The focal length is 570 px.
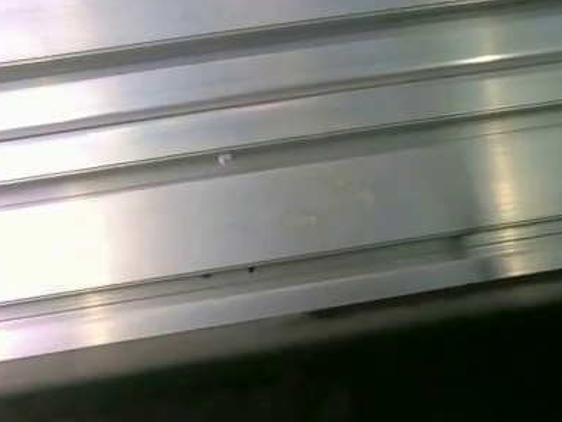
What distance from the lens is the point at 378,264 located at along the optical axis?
197mm

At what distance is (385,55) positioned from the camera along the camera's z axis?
7.85 inches

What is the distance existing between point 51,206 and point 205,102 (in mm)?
63

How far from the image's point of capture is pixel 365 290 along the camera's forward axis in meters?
0.189

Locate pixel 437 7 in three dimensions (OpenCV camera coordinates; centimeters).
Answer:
(5.4, -6.9, 19.8)

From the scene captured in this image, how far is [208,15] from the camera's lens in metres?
0.202

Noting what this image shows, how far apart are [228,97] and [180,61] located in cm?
2.0

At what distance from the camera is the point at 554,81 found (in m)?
0.196

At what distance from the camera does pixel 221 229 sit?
20.1cm

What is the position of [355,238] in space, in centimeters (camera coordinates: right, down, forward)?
(2.6, 1.0, 19.9)

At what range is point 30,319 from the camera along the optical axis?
20.0 centimetres

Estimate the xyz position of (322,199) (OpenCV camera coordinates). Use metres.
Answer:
(0.015, -0.004, 0.201)

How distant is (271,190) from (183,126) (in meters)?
0.037

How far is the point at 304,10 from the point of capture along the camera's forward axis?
0.200 m

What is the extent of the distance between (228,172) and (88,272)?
0.192 ft

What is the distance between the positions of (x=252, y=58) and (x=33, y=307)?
0.112m

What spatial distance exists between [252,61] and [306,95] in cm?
2.1

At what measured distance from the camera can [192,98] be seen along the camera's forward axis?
0.202 metres
